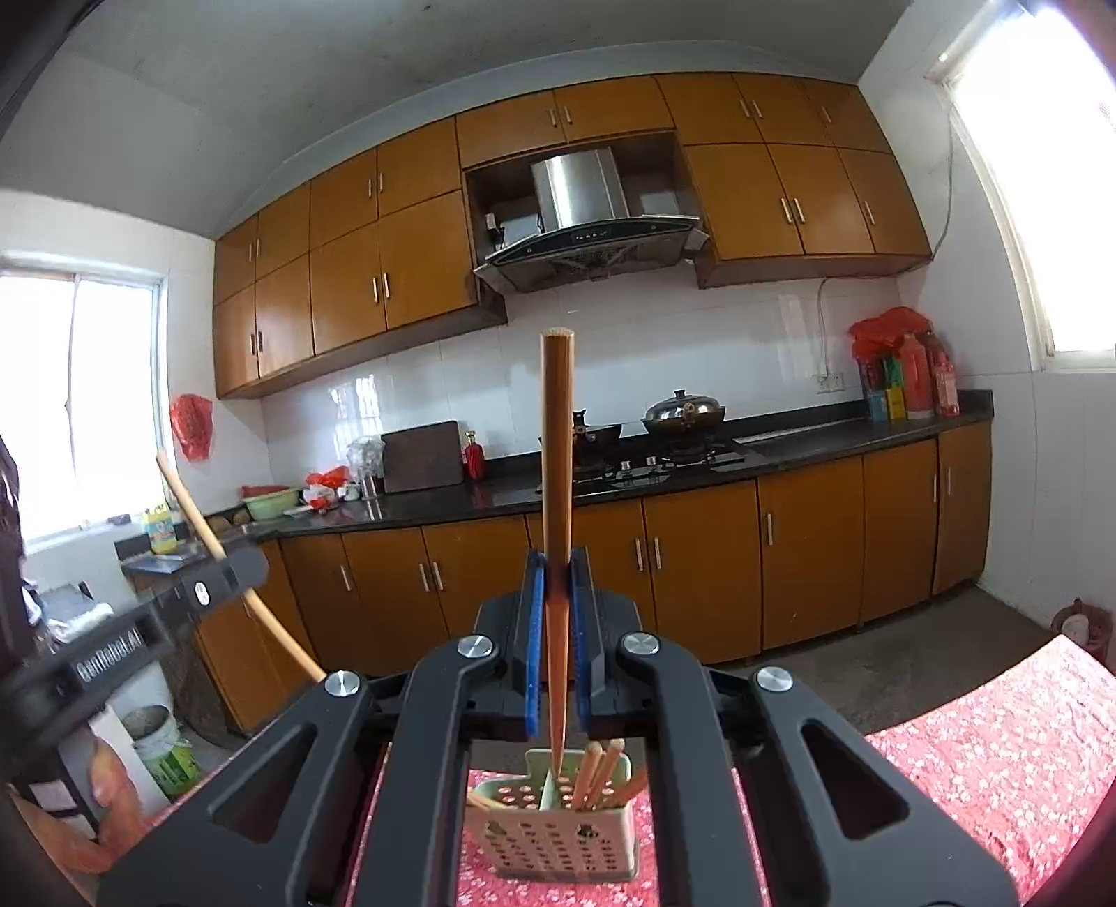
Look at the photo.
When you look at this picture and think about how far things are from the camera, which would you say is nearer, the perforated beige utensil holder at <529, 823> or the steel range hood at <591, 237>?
perforated beige utensil holder
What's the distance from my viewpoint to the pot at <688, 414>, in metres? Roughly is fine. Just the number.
1.47
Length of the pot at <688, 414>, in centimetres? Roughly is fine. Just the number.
29
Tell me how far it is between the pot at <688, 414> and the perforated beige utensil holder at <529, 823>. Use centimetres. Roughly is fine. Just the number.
139
